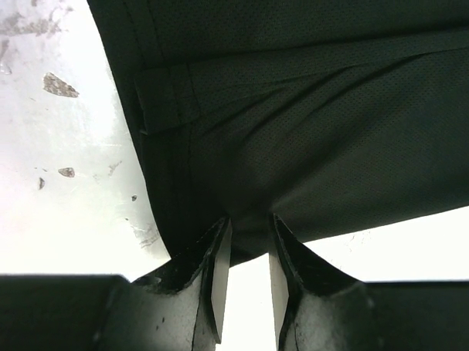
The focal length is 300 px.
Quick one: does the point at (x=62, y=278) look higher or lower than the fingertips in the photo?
In the photo, the point at (x=62, y=278) appears lower than the fingertips.
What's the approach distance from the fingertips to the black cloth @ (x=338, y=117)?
That'd be 1.0 in.
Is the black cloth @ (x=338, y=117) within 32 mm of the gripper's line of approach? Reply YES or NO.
NO
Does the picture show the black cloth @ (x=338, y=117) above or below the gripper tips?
In the picture, the black cloth @ (x=338, y=117) is above the gripper tips.
